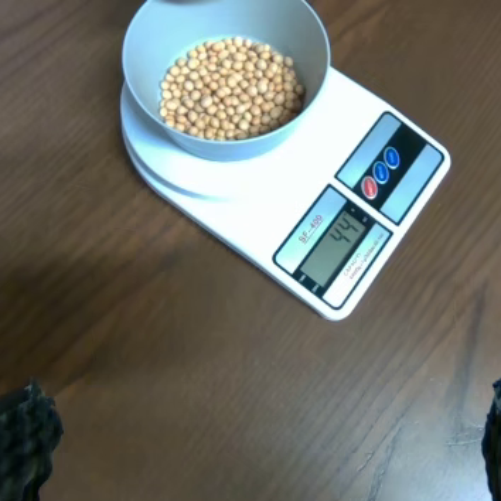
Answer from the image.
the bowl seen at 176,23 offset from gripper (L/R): Left by 6 cm.
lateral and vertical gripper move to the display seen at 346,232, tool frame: Right by 5 cm, down by 5 cm.
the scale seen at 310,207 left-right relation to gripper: Right.
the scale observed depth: 31 cm.
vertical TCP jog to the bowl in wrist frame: Up by 8 cm.
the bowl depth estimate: 29 cm.
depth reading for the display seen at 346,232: 31 cm.
